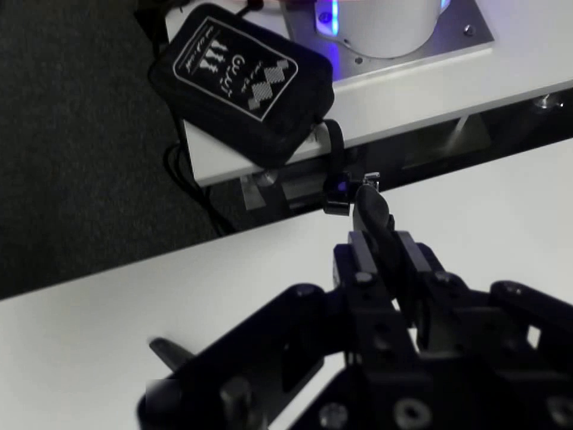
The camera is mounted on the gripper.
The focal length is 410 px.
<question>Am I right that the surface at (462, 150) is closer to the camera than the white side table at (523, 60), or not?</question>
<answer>No</answer>
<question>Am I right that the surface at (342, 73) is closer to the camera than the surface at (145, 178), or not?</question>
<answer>Yes</answer>
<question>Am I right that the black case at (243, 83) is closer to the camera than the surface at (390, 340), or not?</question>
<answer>No</answer>
